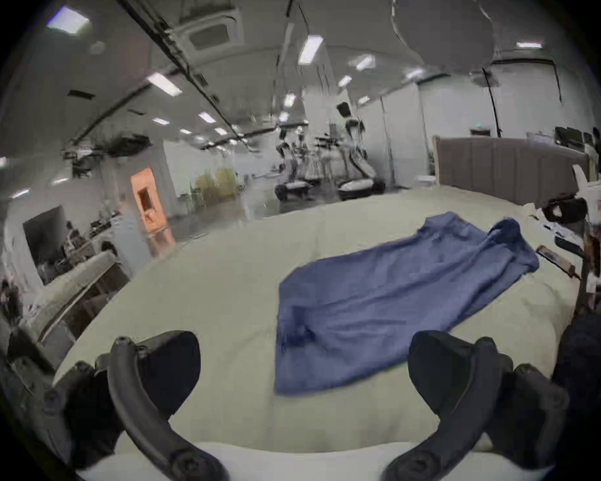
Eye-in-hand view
- Which of the shirt seen at 381,296 or the surface at 357,235 is the shorter distance from the camera?
= shirt seen at 381,296
- For my depth test, please say which of the surface at 153,320 and the surface at 309,78 is the farther object.
= surface at 309,78
- How far is the surface at 394,124 from me, looking through this camera, in meters? Roughly is fine. Leave out the unit.
= 2.6
- Along the viewing direction, how far away is the surface at 324,98, in meters? Roughly is fine. Leave out the unit.
= 4.8
